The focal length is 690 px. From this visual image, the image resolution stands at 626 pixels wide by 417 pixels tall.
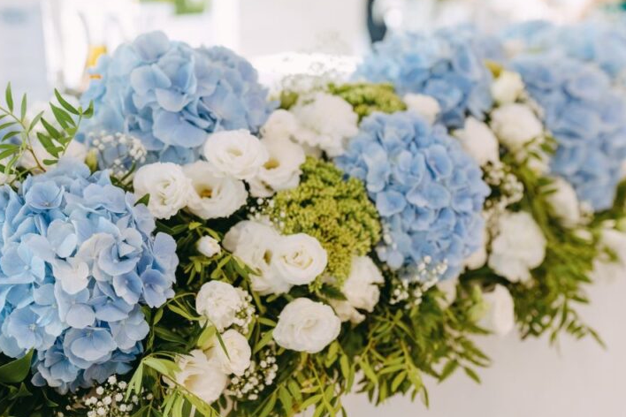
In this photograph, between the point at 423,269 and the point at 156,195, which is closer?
the point at 156,195

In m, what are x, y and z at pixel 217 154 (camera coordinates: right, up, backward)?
(-0.10, 0.06, -0.70)

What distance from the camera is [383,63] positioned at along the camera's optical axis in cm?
109

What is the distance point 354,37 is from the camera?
2.30 meters

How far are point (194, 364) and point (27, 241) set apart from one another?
19cm

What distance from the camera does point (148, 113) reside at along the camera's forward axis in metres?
0.74

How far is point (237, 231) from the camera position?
722 millimetres

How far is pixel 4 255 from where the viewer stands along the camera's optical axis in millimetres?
565

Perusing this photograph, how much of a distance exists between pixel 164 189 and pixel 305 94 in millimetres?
312

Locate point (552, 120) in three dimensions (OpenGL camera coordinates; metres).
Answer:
(0.38, 0.14, -1.11)

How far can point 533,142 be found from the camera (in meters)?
1.02

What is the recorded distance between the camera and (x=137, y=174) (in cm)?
67

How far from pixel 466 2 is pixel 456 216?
215cm

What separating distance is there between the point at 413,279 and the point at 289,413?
0.22 m

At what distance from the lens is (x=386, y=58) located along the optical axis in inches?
43.0

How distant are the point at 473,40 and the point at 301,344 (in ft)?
2.09

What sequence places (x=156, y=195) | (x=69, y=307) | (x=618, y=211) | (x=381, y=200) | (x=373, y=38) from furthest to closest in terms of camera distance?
(x=373, y=38)
(x=618, y=211)
(x=381, y=200)
(x=156, y=195)
(x=69, y=307)

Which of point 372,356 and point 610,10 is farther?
point 610,10

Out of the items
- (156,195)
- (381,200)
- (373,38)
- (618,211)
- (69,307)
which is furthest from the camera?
(373,38)

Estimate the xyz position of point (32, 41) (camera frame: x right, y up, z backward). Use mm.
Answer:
(-515, 307, -1240)

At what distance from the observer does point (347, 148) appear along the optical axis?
0.83m

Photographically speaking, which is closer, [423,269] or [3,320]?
[3,320]

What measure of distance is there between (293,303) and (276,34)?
169 centimetres
